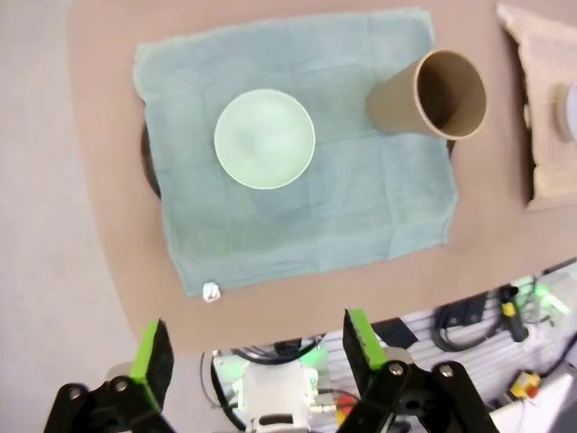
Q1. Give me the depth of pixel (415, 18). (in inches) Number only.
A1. 14.7

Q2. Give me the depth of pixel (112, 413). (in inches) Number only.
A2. 3.1

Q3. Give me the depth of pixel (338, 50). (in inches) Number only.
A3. 15.6

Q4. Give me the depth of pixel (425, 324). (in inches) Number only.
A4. 26.6

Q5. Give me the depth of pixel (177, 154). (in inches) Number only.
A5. 16.1

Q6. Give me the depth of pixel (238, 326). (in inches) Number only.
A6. 18.9

